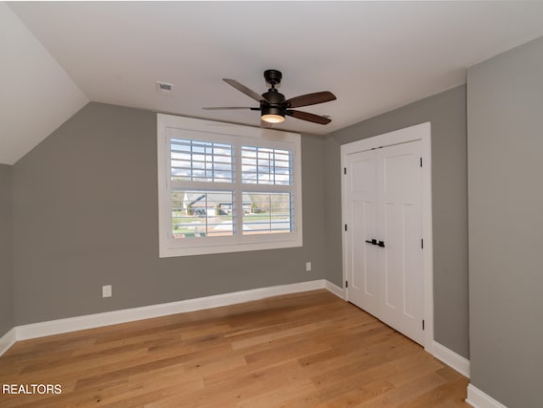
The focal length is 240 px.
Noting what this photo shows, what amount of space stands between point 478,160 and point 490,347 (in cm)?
136

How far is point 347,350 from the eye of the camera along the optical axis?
230 centimetres

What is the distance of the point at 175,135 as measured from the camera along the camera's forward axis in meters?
3.03

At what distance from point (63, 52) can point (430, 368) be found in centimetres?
386

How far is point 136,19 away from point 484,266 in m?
2.83

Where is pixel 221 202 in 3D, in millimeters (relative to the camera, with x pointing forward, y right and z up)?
(3266, -668, 26)

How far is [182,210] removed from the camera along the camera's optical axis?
3.09 m

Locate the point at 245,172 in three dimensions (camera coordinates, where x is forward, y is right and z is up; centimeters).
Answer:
(340, -36, 45)

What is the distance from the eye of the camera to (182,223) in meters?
3.08

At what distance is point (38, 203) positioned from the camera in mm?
2560

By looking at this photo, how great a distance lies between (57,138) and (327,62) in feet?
9.31

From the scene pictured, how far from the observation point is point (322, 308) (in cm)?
318

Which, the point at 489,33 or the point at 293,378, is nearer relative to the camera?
the point at 489,33

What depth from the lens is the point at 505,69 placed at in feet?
5.17

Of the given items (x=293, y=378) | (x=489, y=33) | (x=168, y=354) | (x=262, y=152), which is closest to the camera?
(x=489, y=33)

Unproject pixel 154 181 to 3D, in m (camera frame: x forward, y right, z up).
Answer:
(2.96, -1.43, 0.28)

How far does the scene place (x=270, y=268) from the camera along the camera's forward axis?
3.57 meters

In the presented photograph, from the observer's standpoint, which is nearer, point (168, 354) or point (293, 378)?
point (293, 378)

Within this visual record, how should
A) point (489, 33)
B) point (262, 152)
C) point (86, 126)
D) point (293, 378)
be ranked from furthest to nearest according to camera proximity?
point (262, 152), point (86, 126), point (293, 378), point (489, 33)

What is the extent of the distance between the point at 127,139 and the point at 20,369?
7.66 ft

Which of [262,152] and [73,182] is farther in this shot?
[262,152]

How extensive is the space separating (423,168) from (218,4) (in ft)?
7.23

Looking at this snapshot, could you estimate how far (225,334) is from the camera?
2598 mm
